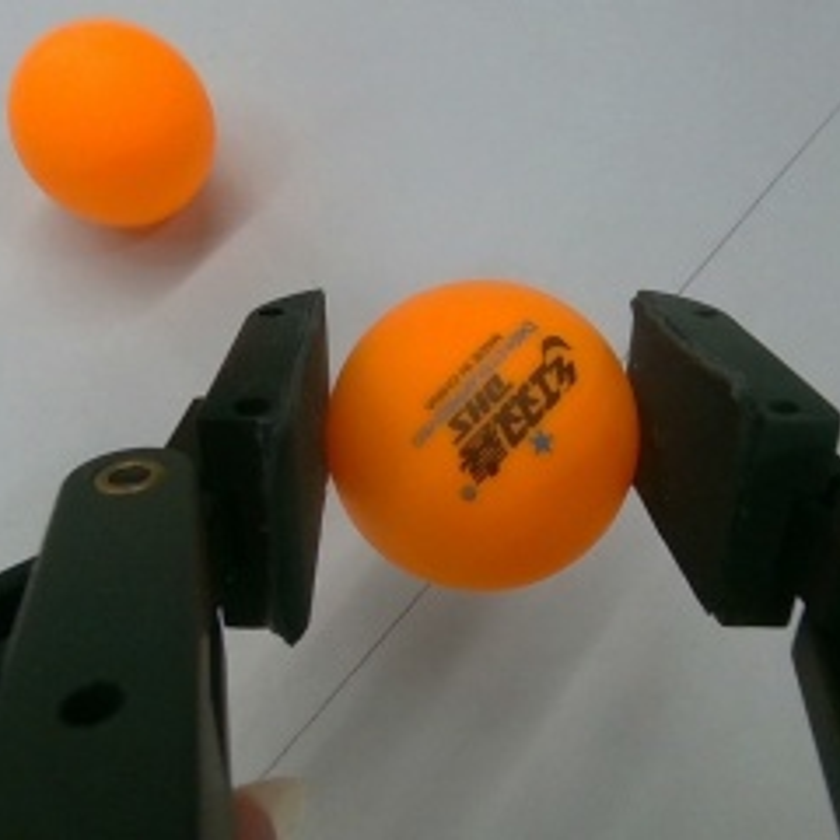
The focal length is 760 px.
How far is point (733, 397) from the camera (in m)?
0.085
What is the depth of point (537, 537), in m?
0.102
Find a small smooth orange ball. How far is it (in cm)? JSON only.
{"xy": [106, 96], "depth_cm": 14.3}
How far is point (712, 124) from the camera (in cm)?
19.3
